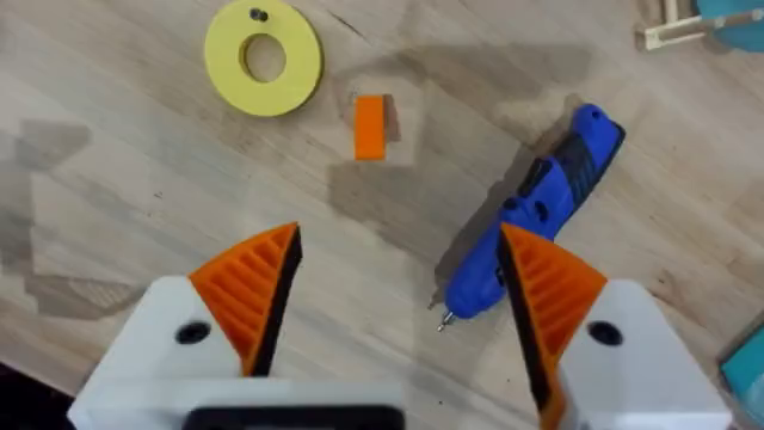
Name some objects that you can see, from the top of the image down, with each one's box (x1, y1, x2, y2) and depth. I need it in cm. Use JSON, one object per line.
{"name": "yellow ring", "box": [204, 0, 322, 116], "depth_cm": 33.1}
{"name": "beige plastic part", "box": [642, 0, 764, 50], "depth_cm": 33.1}
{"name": "orange block", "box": [355, 96, 386, 160], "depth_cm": 29.3}
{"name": "blue electric screwdriver", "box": [438, 104, 626, 331], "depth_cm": 34.5}

